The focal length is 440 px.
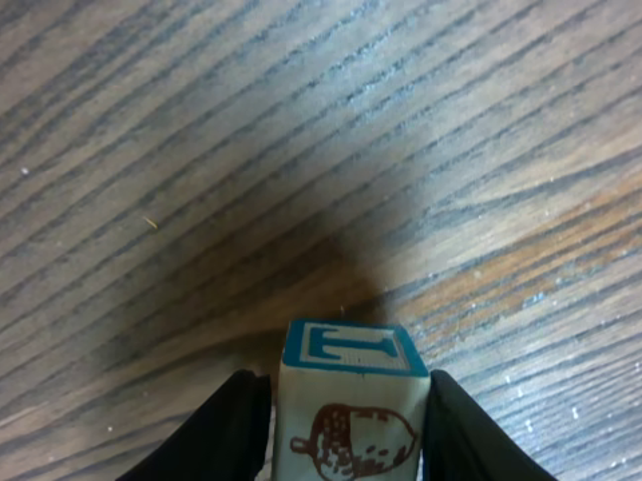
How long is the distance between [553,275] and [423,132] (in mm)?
50

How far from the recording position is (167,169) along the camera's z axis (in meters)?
0.11

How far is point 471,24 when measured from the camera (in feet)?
0.34

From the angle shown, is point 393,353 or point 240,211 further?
point 240,211

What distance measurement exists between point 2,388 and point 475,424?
121 millimetres

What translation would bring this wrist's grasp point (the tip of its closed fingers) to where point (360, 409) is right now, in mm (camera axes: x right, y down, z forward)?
(6, -3, -17)

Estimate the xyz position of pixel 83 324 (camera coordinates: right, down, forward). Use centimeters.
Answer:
(-6.2, 2.2, 11.5)

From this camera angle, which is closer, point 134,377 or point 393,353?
point 393,353

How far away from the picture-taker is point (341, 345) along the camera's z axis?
0.09m

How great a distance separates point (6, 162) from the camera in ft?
0.36

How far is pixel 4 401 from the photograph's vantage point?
11.8 cm

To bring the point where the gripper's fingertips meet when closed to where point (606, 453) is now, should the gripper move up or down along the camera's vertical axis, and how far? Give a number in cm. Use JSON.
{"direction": "down", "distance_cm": 2.6}

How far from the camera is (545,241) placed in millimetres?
110

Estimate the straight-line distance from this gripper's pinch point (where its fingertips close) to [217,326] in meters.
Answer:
0.04

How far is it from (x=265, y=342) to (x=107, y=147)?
6.3cm

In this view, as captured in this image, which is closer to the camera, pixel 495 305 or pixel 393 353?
pixel 393 353

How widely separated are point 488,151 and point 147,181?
8.5 centimetres

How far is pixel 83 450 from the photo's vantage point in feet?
0.39

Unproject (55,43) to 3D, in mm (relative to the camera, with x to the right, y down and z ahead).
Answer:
(-64, -47, 105)

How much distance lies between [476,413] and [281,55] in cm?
8.8

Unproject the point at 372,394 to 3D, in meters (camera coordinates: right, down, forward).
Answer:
(0.009, 0.028, 0.078)

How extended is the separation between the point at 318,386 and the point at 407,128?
0.06 m

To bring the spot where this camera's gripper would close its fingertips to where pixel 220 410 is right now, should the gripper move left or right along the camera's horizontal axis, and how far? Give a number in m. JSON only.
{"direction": "left", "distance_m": 0.018}

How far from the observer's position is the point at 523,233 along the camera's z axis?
0.359 feet

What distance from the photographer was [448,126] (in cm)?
10.6
